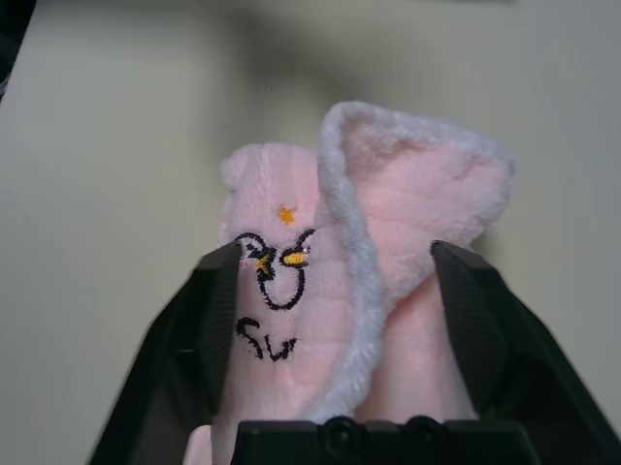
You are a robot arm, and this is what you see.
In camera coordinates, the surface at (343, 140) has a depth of 0.144m.
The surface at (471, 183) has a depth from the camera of 0.146m.
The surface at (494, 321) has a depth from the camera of 0.092m.
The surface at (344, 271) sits 0.130m from the camera.
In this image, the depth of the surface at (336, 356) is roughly 0.125m.
